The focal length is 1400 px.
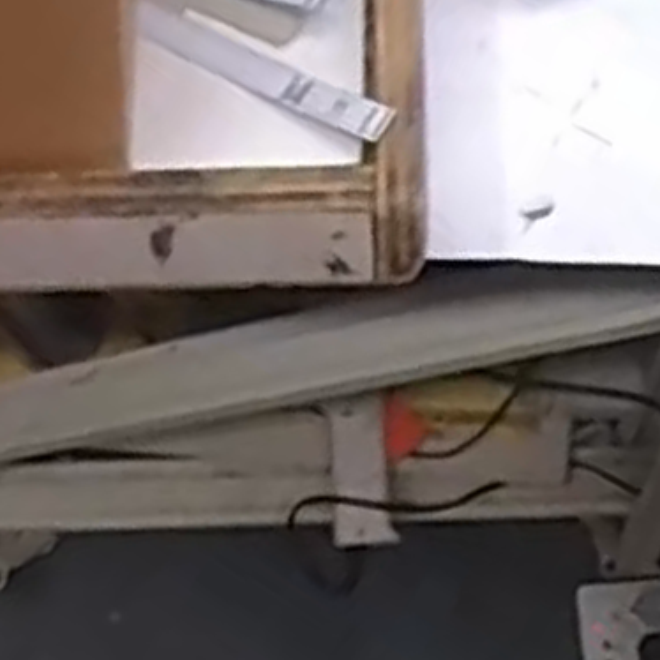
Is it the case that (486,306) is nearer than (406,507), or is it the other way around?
(486,306)

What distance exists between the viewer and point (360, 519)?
3.394 ft

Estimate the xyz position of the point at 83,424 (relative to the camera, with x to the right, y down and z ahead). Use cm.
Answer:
(-15.0, 5.7, 88.0)

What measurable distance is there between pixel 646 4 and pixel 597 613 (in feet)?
2.506

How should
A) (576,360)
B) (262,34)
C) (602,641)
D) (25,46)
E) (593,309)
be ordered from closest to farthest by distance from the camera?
(25,46) → (262,34) → (593,309) → (576,360) → (602,641)

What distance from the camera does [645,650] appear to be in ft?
4.004

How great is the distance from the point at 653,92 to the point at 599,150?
38 mm

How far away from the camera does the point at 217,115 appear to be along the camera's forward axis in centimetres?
52.4

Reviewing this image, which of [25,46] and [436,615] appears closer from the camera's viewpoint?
[25,46]

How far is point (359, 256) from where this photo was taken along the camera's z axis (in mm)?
513

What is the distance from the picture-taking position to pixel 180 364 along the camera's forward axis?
857 mm

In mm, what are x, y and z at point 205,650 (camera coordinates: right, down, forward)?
(-111, 289, 1301)

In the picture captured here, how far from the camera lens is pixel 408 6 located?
1.697 ft

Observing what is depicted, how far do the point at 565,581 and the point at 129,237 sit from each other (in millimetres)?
842

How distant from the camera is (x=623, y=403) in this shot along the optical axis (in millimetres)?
1050

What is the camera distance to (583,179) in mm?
557

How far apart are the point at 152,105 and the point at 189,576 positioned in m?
0.830

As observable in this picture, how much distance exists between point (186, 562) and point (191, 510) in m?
0.223

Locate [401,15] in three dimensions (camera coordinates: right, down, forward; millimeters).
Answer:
(26, -116, 513)

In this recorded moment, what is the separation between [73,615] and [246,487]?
325mm

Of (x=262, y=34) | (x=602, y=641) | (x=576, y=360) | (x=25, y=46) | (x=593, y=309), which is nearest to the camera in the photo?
(x=25, y=46)

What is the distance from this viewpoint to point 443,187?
22.01 inches

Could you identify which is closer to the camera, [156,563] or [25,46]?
[25,46]
